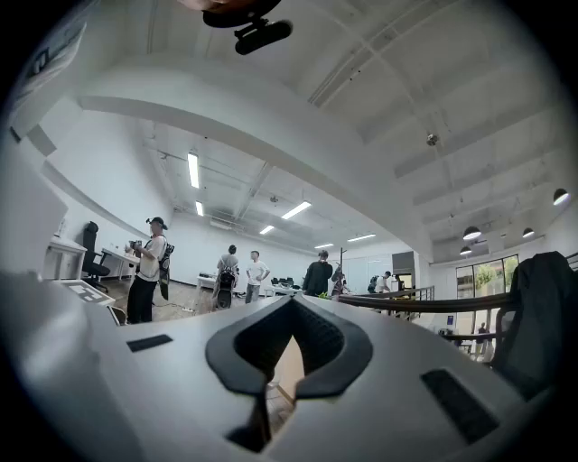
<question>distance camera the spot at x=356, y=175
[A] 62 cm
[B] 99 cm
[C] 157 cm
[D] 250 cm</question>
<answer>C</answer>
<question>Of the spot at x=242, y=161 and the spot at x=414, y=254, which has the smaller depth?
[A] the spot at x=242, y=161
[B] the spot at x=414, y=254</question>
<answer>A</answer>
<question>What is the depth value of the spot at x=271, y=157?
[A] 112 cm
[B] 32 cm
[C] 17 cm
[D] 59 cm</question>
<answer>A</answer>
